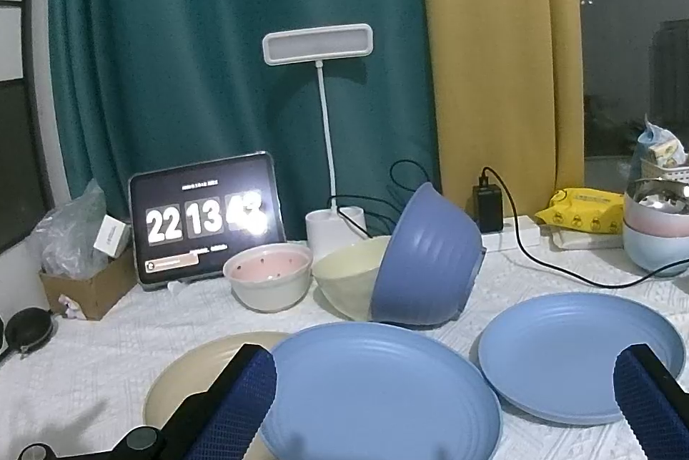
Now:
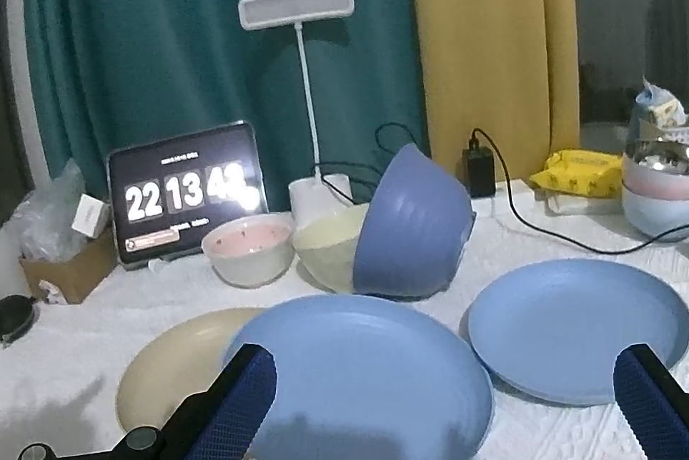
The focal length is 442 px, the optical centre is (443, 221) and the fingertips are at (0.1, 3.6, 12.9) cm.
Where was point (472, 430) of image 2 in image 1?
[481, 445]
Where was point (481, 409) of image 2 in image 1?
[490, 427]
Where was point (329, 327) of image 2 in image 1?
[345, 349]
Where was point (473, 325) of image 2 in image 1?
[483, 351]
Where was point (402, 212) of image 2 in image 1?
[420, 246]
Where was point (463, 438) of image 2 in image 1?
[472, 452]
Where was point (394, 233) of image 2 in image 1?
[412, 266]
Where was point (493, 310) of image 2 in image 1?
[502, 338]
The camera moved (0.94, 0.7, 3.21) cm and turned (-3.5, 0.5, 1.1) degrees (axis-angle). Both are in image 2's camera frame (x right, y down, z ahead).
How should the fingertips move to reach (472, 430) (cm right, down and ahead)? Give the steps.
Match in image 1: (481, 445)
Lens distortion: too large to triangulate
Depth by eye ≈ 27.2 cm
Right of the camera ≈ 1.9 cm
Down from the camera ≈ 14.0 cm
From the fingertips = (right, down, depth) − fingertips = (1.9, 14.0, 27.2) − (0.1, 3.6, 12.9) = (1.8, 10.4, 14.3) cm
Between the fingers? no
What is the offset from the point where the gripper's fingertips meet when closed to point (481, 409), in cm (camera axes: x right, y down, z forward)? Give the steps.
Match in image 1: (490, 427)
Lens distortion: too large to triangulate
Depth by eye ≈ 28.5 cm
Right of the camera ≈ 2.6 cm
Down from the camera ≈ 13.0 cm
From the fingertips = (right, down, depth) − fingertips = (2.6, 13.0, 28.5) − (0.1, 3.6, 12.9) = (2.5, 9.4, 15.6) cm
Between the fingers? no
